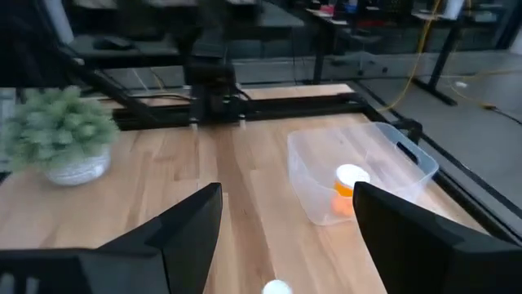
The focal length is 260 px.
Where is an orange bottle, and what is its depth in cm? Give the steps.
Position in the image: (351, 174)
Edge pixels: (345, 215), (354, 165)
Span in the image = sqrt((354 - 345)^2 + (215 - 165)^2) = 51 px
Real span ≈ 7.2 cm
Depth = focal length * real span / span in the image = 260 * 7.2 / 51 = 36.7 cm
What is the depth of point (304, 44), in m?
3.346
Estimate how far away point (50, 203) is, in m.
0.386
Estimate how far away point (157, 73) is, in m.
0.853
